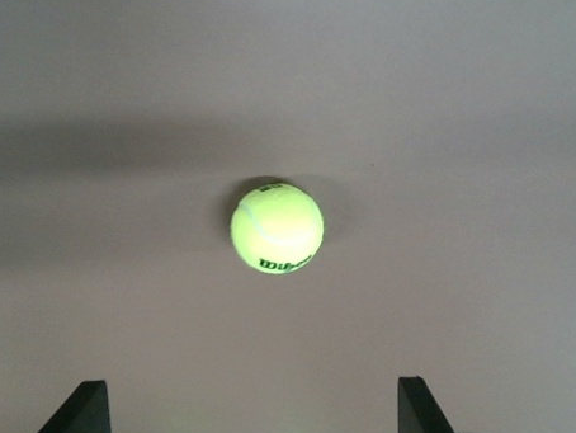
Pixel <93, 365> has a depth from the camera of 0.463 metres.
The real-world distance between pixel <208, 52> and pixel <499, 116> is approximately 0.225 metres.
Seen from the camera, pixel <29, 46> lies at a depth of 0.315 metres.
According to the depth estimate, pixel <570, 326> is 0.512 metres from the camera.
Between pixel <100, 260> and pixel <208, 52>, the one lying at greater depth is pixel <100, 260>.
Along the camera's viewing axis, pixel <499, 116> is 0.379 metres out.
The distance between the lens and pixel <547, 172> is 0.410 metres.
